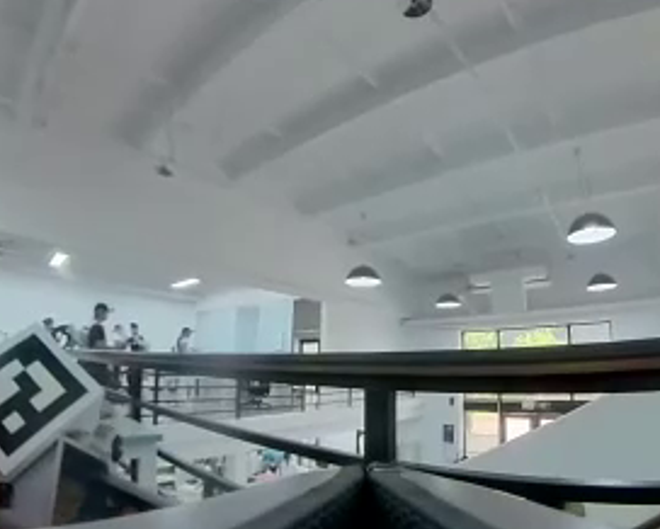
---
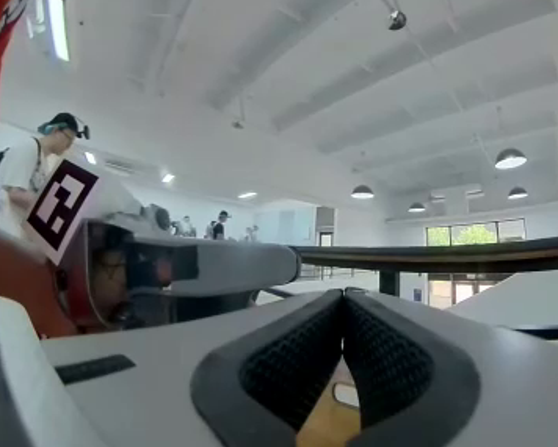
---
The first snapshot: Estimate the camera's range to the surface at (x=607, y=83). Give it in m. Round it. 2.9 m.
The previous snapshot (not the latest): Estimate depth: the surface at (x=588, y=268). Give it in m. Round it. 5.3 m.
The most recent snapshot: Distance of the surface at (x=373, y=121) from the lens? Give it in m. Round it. 4.2 m.
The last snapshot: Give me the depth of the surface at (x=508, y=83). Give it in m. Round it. 2.2 m.
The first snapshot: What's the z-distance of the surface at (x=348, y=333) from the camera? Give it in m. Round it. 5.8 m.
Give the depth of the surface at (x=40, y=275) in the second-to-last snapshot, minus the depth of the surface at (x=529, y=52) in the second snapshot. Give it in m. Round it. 2.5 m.
